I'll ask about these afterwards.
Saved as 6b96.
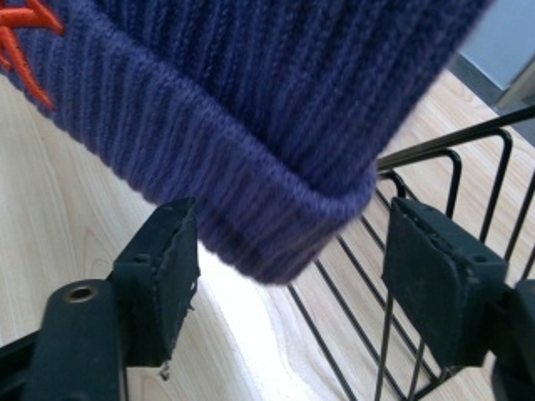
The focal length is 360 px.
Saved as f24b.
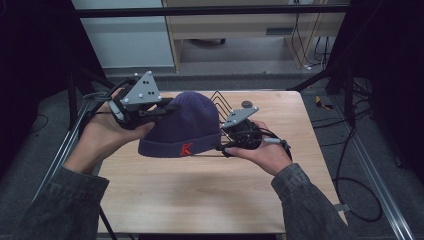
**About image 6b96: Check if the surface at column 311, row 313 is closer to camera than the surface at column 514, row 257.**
Yes

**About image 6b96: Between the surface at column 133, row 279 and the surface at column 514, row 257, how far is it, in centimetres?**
37.0 centimeters

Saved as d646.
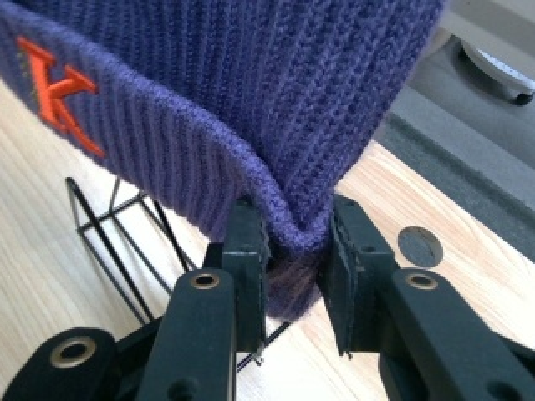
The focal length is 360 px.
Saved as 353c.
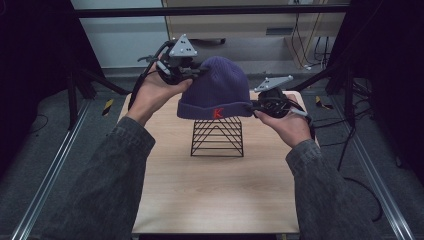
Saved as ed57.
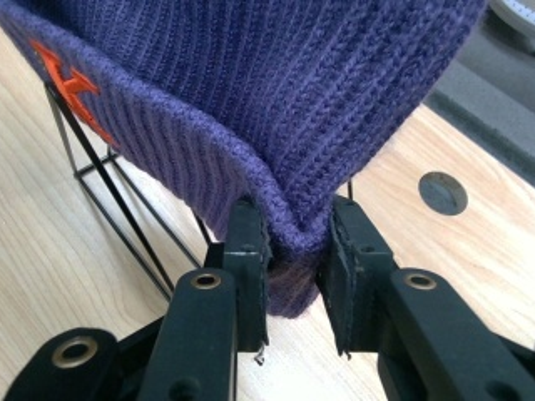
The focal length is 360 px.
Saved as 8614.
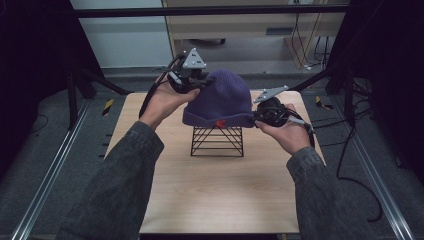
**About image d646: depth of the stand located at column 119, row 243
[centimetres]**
33.5 centimeters

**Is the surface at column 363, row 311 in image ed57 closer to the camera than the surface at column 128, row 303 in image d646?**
Yes

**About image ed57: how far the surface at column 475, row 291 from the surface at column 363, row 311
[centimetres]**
29.2 centimeters

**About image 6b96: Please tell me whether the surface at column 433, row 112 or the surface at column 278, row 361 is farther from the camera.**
The surface at column 433, row 112

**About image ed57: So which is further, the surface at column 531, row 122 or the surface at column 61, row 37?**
The surface at column 531, row 122

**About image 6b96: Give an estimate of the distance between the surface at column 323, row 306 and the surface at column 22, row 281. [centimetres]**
23.4 centimeters

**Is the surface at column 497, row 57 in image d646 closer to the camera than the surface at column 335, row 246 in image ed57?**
No

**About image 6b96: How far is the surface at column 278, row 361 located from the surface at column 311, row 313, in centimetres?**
4.5 centimeters

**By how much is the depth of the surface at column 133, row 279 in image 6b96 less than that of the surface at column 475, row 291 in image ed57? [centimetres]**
24.1 centimeters

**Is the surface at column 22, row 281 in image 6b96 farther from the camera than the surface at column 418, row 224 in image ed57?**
No

